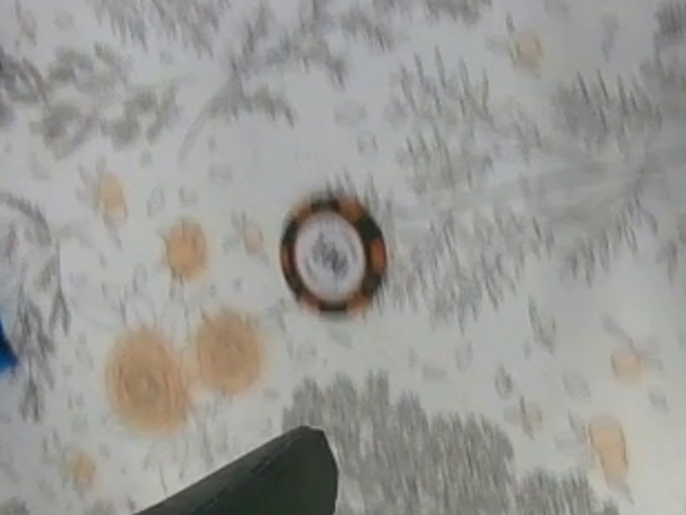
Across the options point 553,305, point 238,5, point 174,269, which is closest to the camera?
point 553,305

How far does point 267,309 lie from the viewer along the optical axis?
1.127 ft

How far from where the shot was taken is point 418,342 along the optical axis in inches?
12.27

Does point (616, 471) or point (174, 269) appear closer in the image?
point (616, 471)

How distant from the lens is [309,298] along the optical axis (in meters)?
0.33

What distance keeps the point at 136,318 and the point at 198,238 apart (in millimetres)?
43

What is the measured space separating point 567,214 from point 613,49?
49 millimetres

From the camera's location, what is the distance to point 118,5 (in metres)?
0.36

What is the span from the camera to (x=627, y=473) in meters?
0.28

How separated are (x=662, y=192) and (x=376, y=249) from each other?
3.74 inches

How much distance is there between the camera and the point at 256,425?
35.2 cm

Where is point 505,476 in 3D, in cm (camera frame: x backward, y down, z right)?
(-29.9, 6.9, 5.1)

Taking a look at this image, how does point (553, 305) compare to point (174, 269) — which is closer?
point (553, 305)

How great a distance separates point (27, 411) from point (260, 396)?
0.11 m

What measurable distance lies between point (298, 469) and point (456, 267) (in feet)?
0.56

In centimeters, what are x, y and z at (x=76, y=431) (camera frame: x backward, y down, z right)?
(-40.1, 6.8, -9.9)

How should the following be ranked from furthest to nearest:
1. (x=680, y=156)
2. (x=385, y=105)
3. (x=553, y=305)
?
(x=385, y=105)
(x=553, y=305)
(x=680, y=156)

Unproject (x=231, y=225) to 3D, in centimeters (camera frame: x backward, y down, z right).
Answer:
(-34.8, -1.0, -3.5)

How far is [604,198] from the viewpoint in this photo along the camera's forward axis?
10.69 inches

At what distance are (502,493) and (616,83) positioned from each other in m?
0.13

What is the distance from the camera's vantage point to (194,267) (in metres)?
0.36

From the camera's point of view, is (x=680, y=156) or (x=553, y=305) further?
(x=553, y=305)

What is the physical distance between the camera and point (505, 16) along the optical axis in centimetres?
28.4
